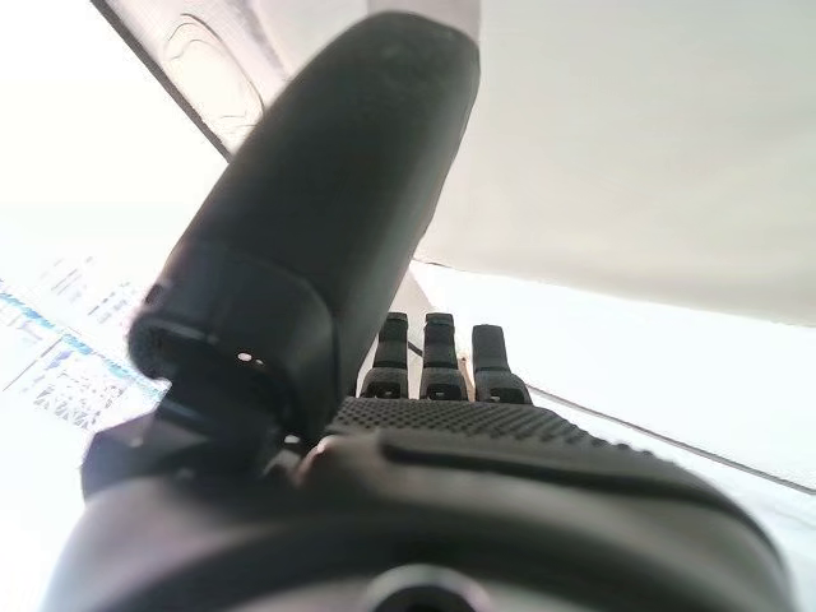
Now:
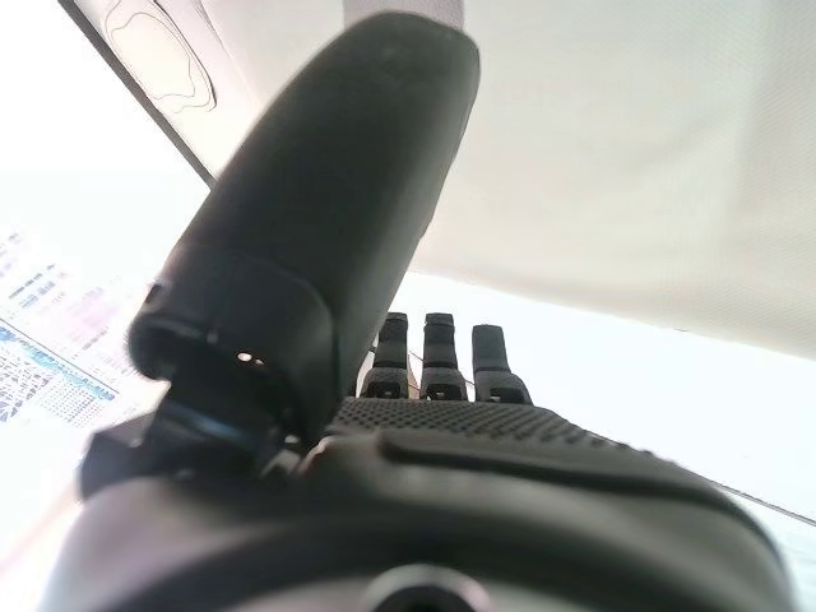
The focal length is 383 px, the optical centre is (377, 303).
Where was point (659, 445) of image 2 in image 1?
[761, 458]
